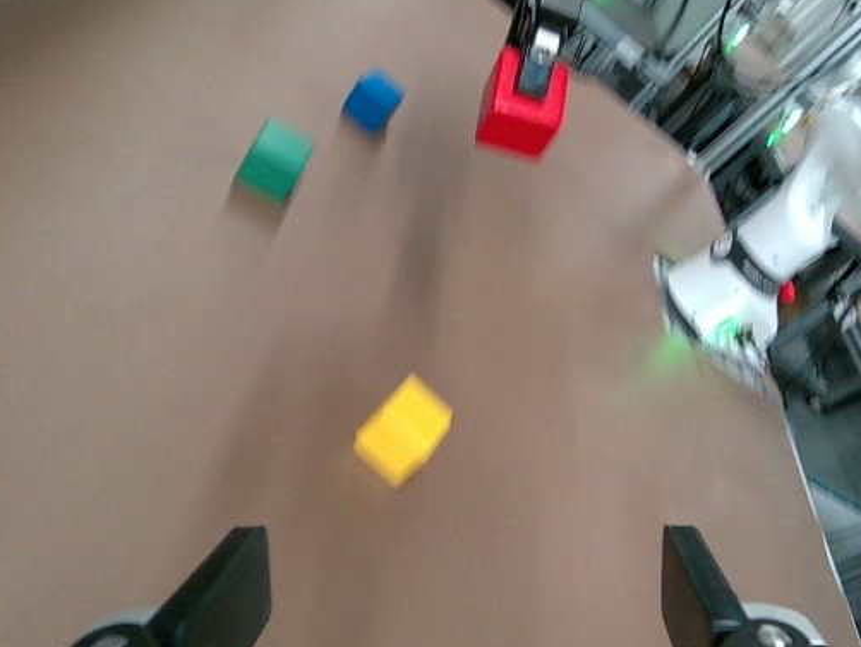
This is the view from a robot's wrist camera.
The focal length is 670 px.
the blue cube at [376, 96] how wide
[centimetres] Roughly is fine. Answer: Around 6 cm, I'd say.
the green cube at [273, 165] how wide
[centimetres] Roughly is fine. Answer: Around 5 cm, I'd say.
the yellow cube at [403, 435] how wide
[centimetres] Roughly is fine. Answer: Around 5 cm, I'd say.
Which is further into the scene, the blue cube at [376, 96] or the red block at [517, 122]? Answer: Looks like the blue cube.
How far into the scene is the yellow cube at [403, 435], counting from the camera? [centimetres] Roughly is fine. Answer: Somewhere near 53 cm.
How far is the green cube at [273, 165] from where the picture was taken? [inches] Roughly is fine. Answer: Maybe 25 in.
